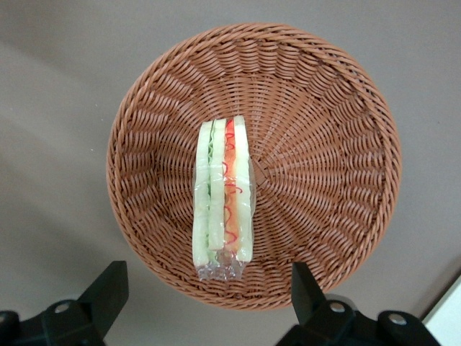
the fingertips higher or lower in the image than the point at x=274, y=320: Higher.
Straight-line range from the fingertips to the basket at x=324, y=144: 20.1 cm.
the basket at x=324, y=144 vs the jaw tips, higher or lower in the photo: Higher.
